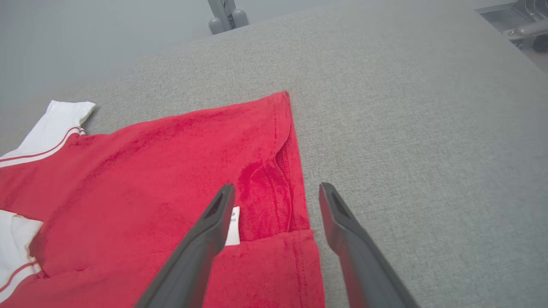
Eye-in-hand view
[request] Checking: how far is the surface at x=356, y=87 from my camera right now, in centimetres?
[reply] 23.6 centimetres.
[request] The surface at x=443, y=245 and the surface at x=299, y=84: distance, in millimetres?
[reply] 206 millimetres.
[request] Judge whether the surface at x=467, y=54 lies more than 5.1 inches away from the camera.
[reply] Yes.
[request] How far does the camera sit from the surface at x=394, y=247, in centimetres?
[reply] 16.3 centimetres.
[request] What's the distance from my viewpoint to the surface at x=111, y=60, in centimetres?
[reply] 67.6 centimetres.
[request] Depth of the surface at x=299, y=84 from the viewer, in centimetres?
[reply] 25.3 centimetres.
